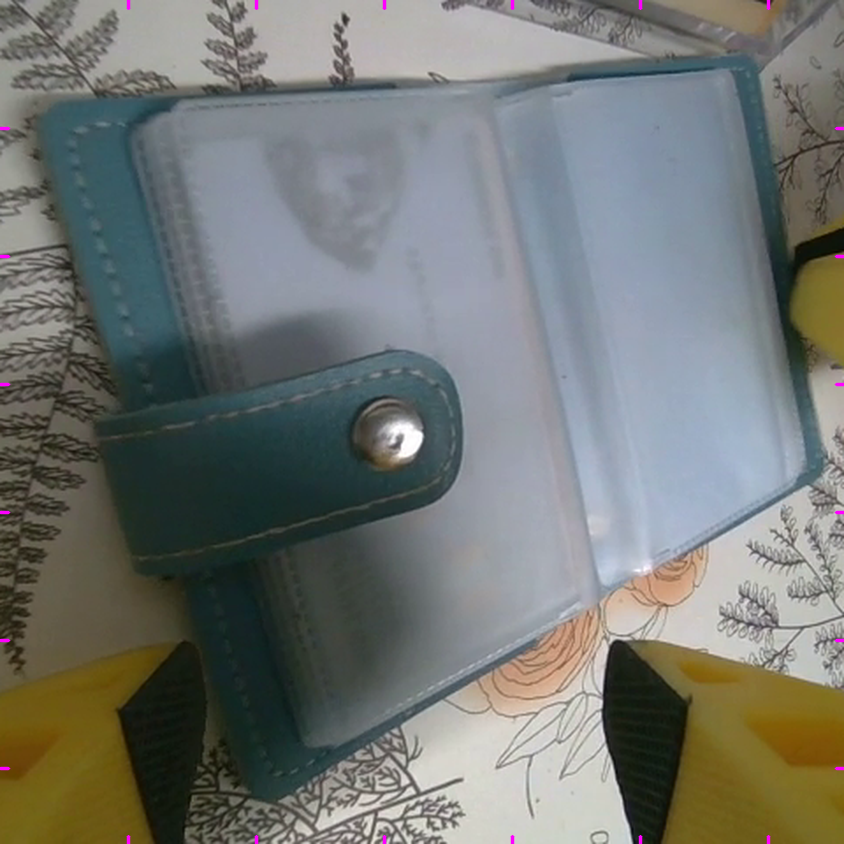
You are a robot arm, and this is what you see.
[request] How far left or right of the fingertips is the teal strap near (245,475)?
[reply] 2.0 cm left
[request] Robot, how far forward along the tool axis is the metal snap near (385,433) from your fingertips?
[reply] 0.9 cm
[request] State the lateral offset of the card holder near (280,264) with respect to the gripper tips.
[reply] 1.8 cm left
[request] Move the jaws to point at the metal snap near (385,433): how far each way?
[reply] 0.2 cm left; 3.2 cm up
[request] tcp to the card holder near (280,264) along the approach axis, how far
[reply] 3.0 cm
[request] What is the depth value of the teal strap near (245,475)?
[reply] 8.4 cm
